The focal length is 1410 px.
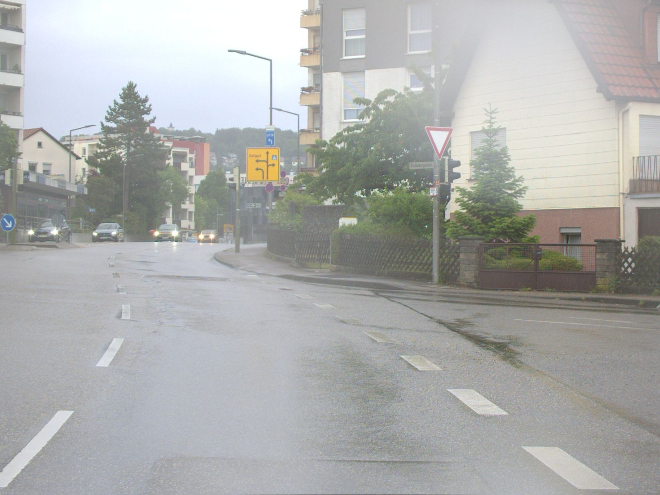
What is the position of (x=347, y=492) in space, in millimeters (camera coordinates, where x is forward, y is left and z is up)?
(8055, -99, -1385)

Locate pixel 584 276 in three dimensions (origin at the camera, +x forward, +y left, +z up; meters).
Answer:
(29.38, -5.30, -0.61)

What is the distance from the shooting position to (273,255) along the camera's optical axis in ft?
148

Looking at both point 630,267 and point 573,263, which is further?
point 573,263

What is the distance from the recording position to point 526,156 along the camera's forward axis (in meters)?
36.2

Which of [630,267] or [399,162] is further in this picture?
[399,162]

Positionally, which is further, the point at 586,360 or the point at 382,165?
the point at 382,165

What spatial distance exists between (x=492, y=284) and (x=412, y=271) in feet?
8.76

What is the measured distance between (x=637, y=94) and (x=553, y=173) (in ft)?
12.1

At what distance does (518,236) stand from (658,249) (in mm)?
3788

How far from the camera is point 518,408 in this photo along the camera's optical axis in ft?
38.1

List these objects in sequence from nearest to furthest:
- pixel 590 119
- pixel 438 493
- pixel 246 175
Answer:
pixel 438 493 → pixel 590 119 → pixel 246 175

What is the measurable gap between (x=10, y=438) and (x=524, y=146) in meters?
27.9

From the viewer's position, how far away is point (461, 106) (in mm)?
38759

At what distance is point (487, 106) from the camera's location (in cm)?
3789

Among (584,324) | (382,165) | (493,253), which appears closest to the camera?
(584,324)

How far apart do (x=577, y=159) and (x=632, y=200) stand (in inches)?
88.3

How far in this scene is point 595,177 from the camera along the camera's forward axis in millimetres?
33651

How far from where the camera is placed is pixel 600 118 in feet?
110

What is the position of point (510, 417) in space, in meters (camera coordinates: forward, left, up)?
(10.97, -1.41, -1.31)

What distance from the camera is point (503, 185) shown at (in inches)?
1259

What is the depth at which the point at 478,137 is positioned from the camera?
38.2 metres

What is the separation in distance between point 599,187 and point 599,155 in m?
0.76
